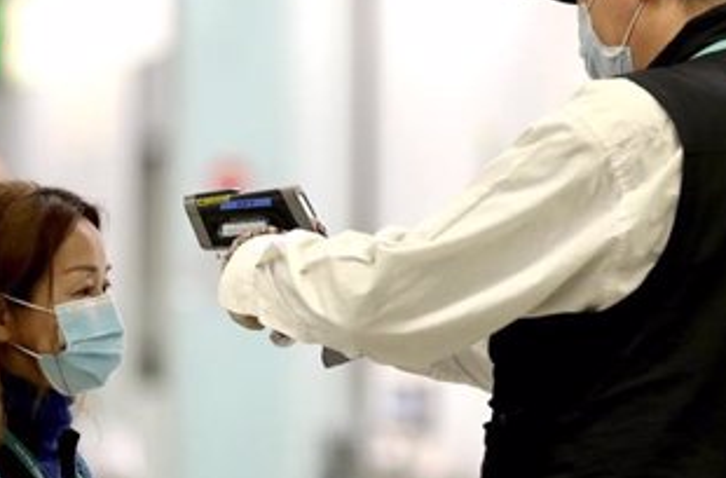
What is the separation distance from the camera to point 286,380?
24681 mm

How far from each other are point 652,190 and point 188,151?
18.8 metres

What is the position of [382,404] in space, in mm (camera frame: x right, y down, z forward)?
(74, 611, 21729)

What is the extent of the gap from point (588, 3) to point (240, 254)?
53 cm

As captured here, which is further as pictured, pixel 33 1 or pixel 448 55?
pixel 33 1

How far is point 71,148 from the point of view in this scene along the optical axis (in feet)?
89.2

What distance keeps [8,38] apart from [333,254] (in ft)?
69.0

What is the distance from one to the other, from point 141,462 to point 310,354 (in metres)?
0.84

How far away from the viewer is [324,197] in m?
24.5

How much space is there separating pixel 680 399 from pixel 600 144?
0.31 meters

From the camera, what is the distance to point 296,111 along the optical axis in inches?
989

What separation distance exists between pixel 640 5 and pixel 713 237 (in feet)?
1.79

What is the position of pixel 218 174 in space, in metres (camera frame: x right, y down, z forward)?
(-0.61, -0.27, 24.99)

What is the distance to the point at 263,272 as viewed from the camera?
6.87m

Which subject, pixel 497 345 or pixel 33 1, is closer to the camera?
pixel 497 345

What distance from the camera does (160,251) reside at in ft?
83.3

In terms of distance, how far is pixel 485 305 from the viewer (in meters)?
6.45

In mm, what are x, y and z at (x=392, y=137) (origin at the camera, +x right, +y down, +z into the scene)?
(118, -410, 23664)

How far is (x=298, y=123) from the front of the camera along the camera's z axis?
25101 millimetres

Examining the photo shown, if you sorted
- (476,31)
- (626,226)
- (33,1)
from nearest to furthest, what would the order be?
(626,226) → (476,31) → (33,1)

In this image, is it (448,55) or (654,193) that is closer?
(654,193)

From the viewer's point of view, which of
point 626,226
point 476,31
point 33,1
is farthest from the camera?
point 33,1

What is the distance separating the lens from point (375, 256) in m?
6.54
